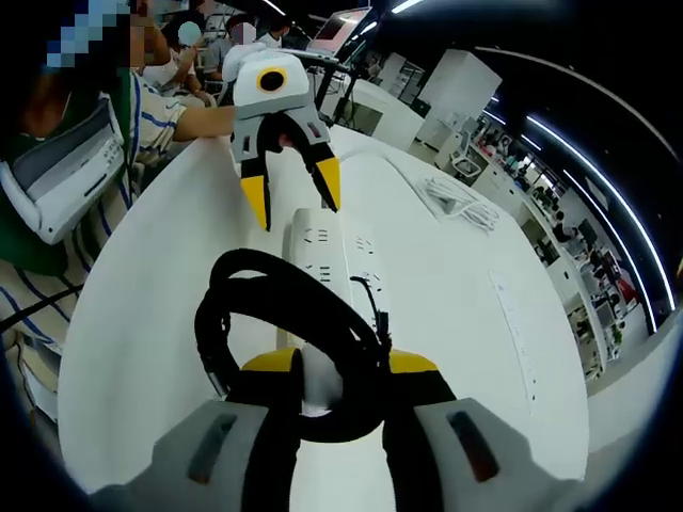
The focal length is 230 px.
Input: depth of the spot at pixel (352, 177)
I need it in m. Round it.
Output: 0.38 m
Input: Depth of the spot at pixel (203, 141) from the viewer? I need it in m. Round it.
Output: 0.30 m
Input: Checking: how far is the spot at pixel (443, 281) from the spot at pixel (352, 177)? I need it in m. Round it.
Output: 0.23 m
